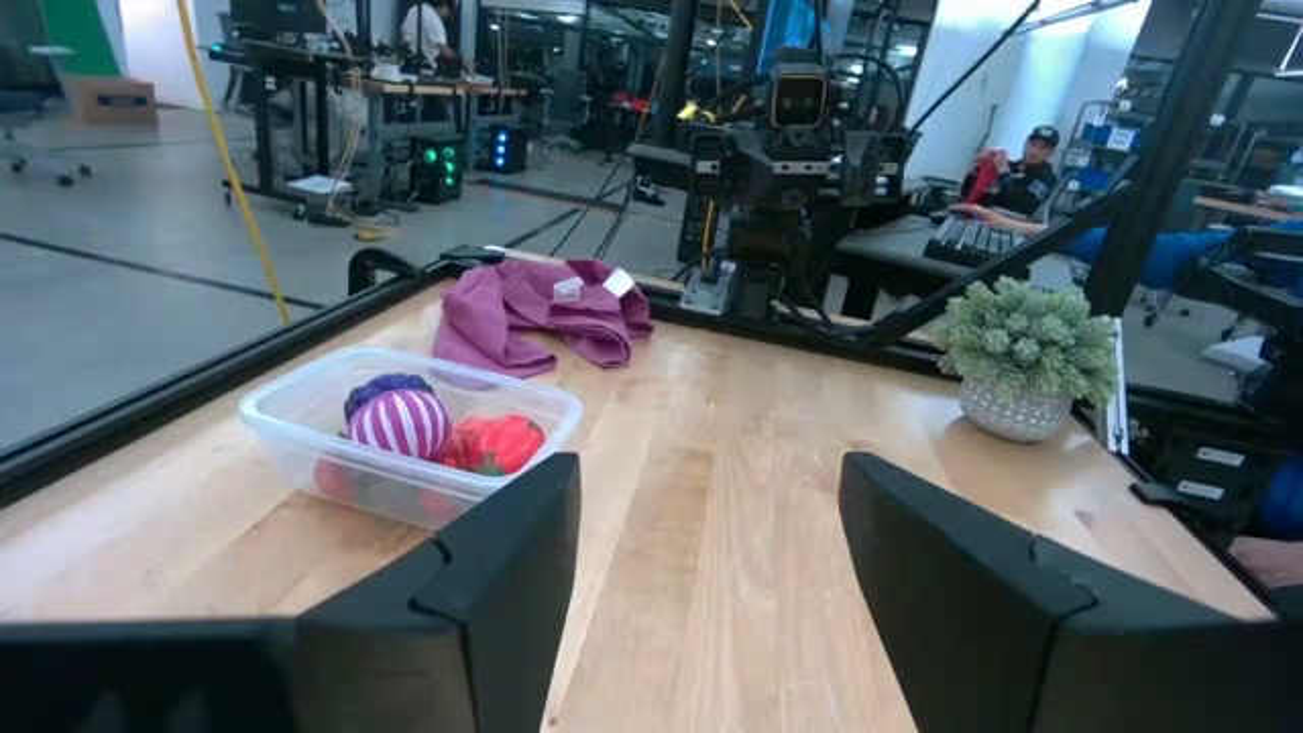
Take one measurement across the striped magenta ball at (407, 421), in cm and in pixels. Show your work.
Real size ≈ 4.9 cm
Endpoints: (358, 409), (449, 432)
Size in pixels = √((449 - 358)² + (432 - 409)²) = 94 px
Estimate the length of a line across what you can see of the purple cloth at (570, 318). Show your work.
Real size ≈ 20.9 cm
Endpoints: (445, 316), (649, 320)
Size in pixels = √((649 - 445)² + (320 - 316)²) = 204 px
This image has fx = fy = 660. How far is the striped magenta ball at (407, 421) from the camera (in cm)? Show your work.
Distance = focal length × real size / size in pixels = 660 × 4.9 / 94 = 34.4 cm
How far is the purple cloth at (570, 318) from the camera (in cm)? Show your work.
Distance = focal length × real size / size in pixels = 660 × 20.9 / 204 = 67.6 cm
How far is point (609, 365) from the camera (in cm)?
62.5
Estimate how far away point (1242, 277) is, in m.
0.73
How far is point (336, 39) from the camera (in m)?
3.92
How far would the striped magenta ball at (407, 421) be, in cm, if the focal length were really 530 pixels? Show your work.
Distance = focal length × real size / size in pixels = 530 × 4.9 / 94 = 27.6 cm
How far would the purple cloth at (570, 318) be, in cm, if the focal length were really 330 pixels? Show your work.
Distance = focal length × real size / size in pixels = 330 × 20.9 / 204 = 33.8 cm
